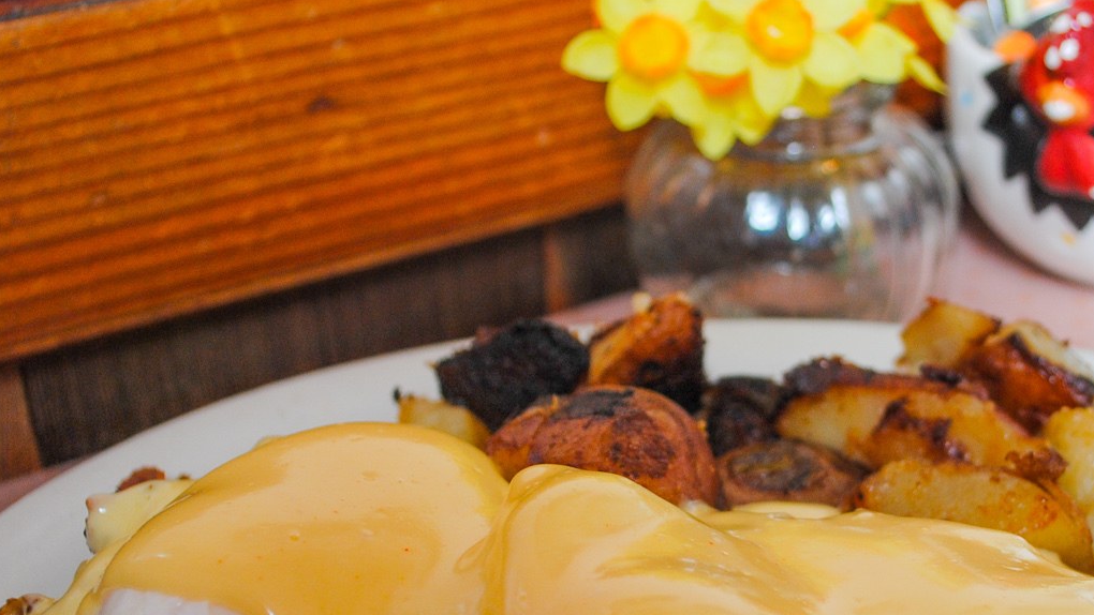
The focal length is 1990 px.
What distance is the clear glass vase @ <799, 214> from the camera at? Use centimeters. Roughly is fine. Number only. 45
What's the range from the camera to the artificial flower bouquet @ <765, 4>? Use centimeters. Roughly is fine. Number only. 42
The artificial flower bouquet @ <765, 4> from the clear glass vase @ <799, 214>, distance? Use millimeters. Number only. 53
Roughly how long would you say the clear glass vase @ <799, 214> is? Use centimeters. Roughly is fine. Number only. 7
